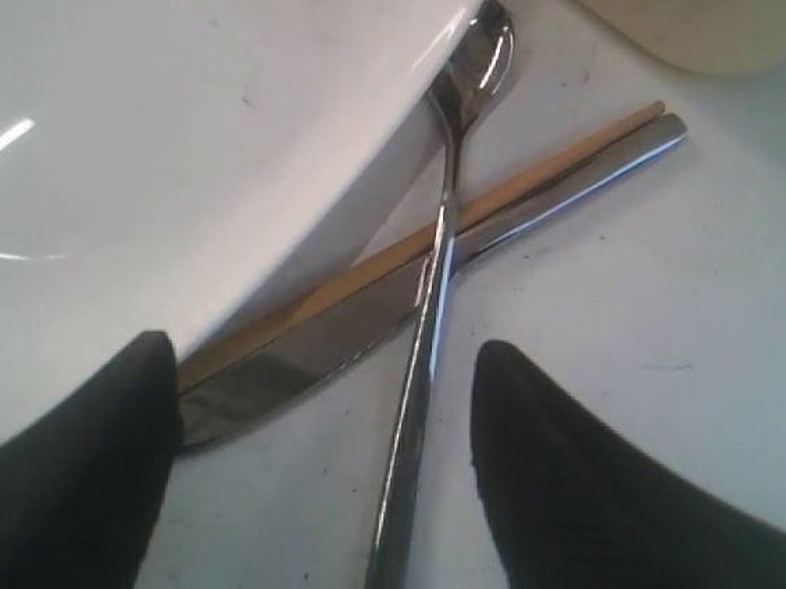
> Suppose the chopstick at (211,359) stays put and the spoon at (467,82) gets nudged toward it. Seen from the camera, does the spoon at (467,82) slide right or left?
left
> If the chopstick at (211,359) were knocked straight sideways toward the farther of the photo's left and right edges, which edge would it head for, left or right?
right
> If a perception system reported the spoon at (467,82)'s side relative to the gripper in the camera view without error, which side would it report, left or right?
right
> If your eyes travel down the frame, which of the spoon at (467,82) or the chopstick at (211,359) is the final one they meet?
the chopstick
